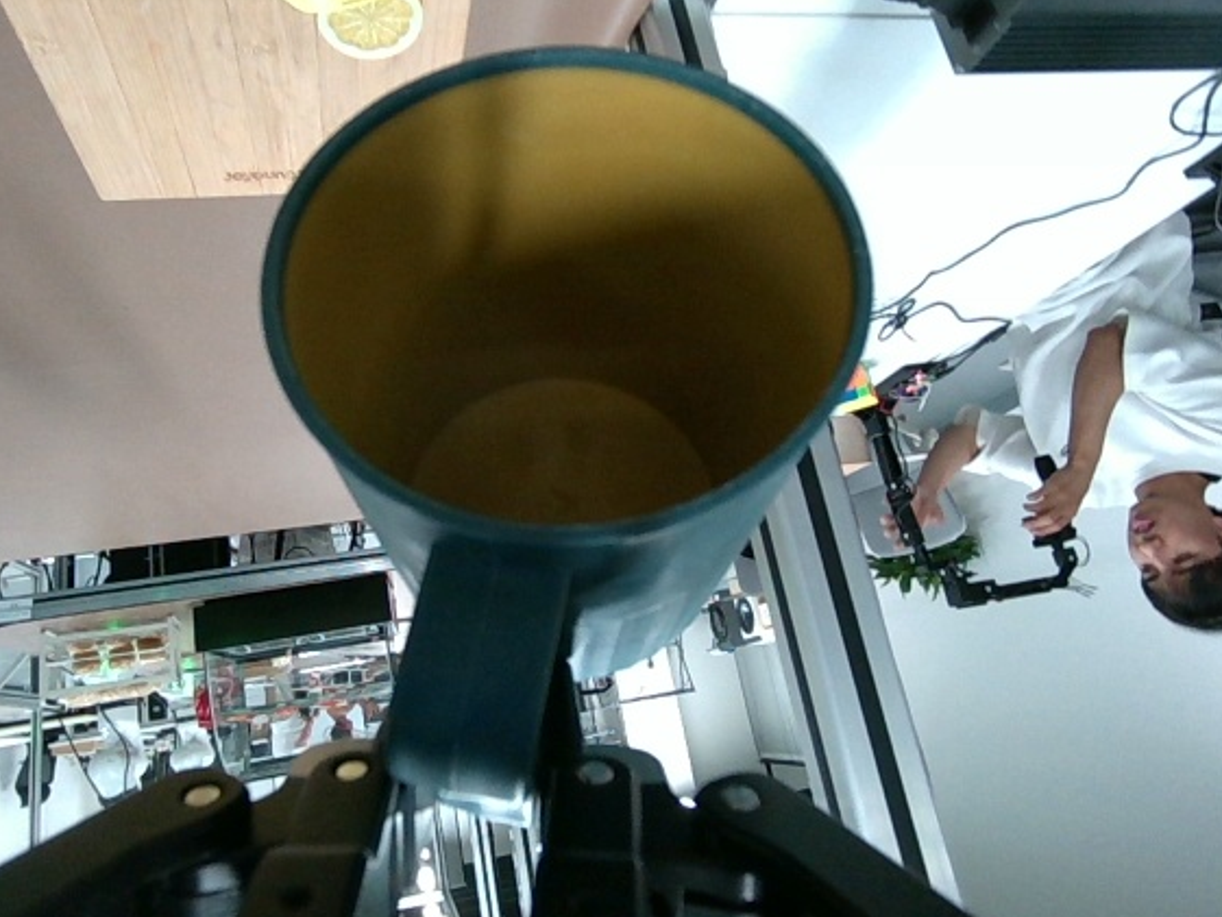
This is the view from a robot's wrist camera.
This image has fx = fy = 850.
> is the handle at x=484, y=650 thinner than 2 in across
yes
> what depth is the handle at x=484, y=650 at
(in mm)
Relative to the camera, the handle at x=484, y=650 sits at a depth of 106 mm.
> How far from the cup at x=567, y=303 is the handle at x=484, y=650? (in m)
Going straight from the handle at x=484, y=650 to the cup at x=567, y=303 covers 0.092 m.
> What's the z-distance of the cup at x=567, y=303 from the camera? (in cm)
From the lens, the cup at x=567, y=303 is about 17.9 cm away.
